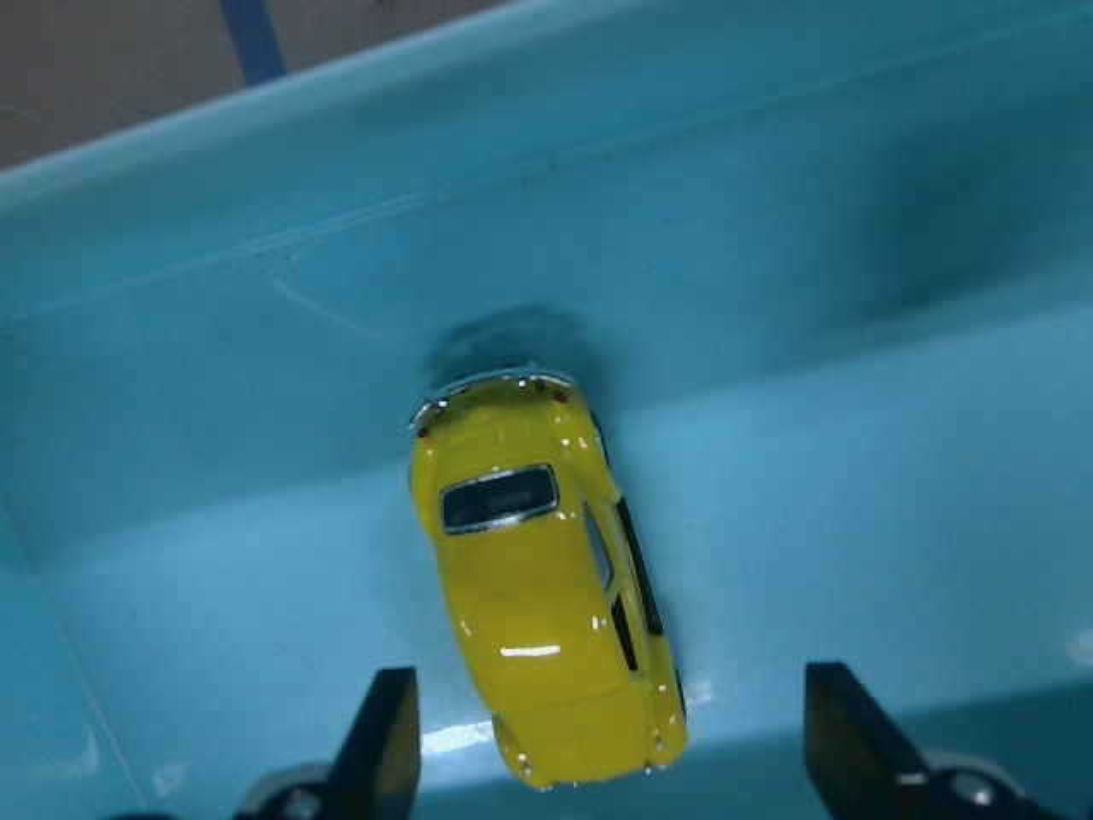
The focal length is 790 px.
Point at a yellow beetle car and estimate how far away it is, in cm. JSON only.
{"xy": [518, 496], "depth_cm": 16.6}
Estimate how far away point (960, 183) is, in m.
0.169
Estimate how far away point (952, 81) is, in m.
0.164
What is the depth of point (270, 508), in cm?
20.8
